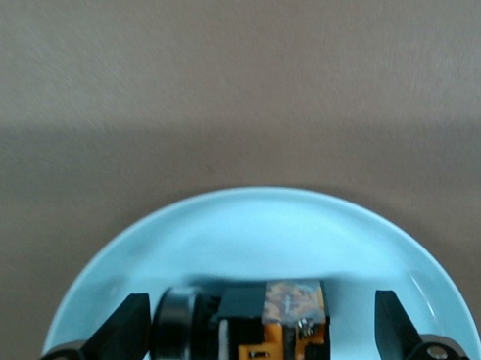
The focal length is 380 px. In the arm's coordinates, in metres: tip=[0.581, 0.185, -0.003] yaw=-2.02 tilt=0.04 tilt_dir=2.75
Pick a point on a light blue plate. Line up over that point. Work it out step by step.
Light blue plate: at (241, 234)
Going straight down, the gripper lands at: (265, 299)
Offset right in the picture ≈ -0.009 m
Offset up in the picture ≈ 0.029 m
Picture right, in the arm's axes = (cos(yaw), sin(yaw)) = (cos(-2.02), sin(-2.02)) = (-0.434, -0.901)
Picture up, in the arm's axes = (-sin(yaw), cos(yaw)) = (0.901, -0.434)
Move = offset right * picture right + offset up * picture up = -0.009 * (-0.434, -0.901) + 0.029 * (0.901, -0.434) = (0.030, -0.004) m
New position = tip + move = (0.581, 0.185) + (0.030, -0.004) = (0.611, 0.181) m
Length of the move = sqrt(0.030^2 + (-0.004)^2) = 0.030 m
Lined up before the move (within 0.02 m)? 0.030 >= 0.02, so no
